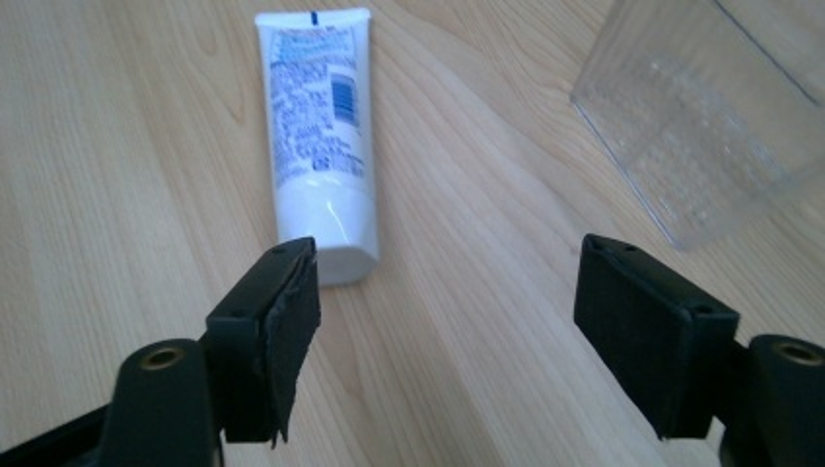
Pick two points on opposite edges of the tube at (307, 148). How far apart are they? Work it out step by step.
Physical size ≈ 4.0 cm
Opposite edges: (271, 151), (370, 145)
Size in the image = sqrt((370 - 271)^2 + (151 - 145)^2) = 99 px
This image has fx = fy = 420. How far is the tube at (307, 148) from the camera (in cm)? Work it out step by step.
Distance = focal length * physical size / size in the image = 420 * 4.0 / 99 = 17.0 cm
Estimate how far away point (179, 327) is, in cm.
17.1
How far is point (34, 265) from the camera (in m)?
0.18
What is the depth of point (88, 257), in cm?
17.9
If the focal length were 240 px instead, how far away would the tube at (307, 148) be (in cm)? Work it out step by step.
Distance = focal length * physical size / size in the image = 240 * 4.0 / 99 = 9.7 cm
